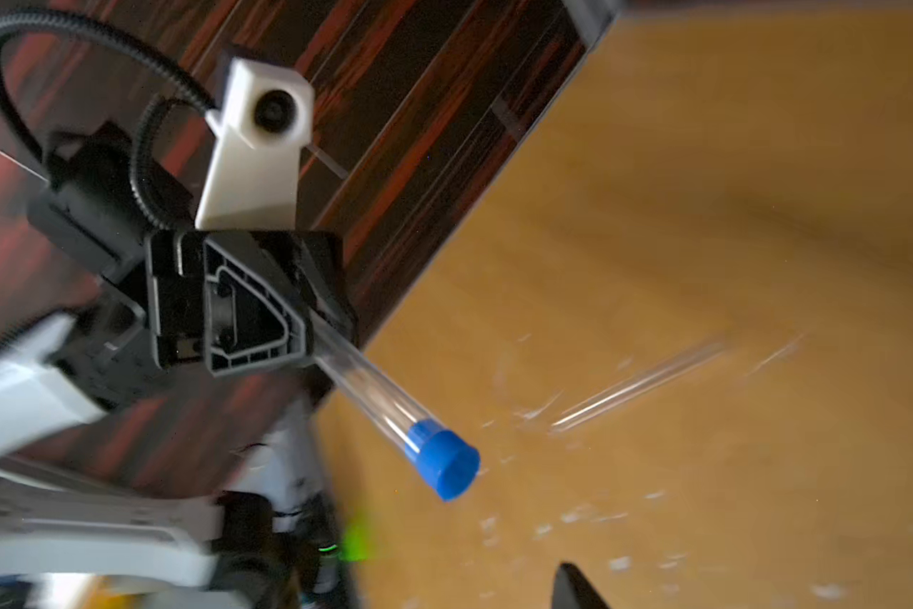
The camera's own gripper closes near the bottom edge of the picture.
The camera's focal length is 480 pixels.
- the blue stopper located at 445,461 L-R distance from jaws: 0.8 cm right
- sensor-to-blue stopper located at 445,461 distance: 13.9 cm
